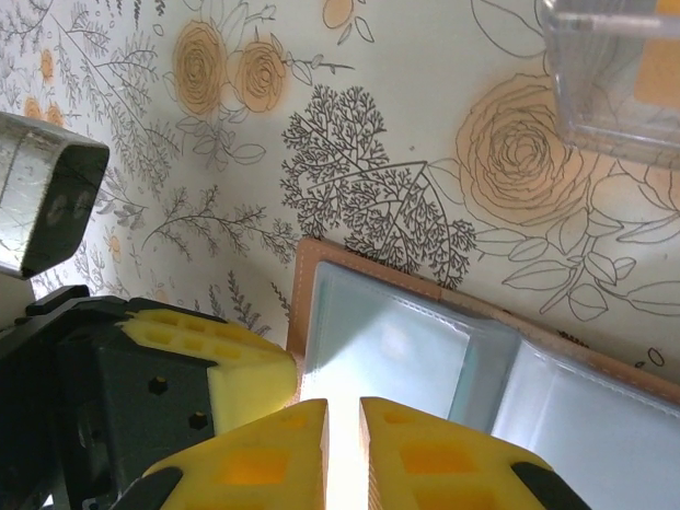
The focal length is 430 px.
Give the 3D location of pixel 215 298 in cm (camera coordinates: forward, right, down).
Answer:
(21.4, -6.3, 2.2)

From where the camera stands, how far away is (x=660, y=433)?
96 millimetres

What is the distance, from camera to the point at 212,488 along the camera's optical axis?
5.8 cm

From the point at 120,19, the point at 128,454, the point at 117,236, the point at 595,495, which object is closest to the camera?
the point at 595,495

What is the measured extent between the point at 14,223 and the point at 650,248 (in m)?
0.165

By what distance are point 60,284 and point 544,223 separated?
0.377 m

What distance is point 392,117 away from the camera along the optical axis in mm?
134

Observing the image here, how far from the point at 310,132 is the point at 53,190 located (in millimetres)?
84

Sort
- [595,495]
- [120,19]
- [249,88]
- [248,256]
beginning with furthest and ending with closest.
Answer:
[120,19], [248,256], [249,88], [595,495]

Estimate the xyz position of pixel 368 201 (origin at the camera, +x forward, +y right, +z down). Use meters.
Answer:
(0.146, 0.010, -0.018)

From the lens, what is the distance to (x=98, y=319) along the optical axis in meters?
0.150

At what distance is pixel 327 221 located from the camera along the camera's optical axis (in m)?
0.159

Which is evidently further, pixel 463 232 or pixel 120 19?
pixel 120 19

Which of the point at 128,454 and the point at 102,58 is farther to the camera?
the point at 102,58

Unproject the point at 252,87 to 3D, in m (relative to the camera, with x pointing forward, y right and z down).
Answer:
(0.170, -0.035, -0.067)

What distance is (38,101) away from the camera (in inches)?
12.21

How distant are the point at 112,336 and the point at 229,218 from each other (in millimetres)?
77

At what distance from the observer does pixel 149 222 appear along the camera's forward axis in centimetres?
24.2

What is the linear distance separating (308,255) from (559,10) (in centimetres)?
10.7

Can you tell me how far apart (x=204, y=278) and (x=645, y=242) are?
0.184m

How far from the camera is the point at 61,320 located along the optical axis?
0.142 metres

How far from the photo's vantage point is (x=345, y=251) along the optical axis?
0.154m

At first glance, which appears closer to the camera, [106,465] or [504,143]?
[504,143]
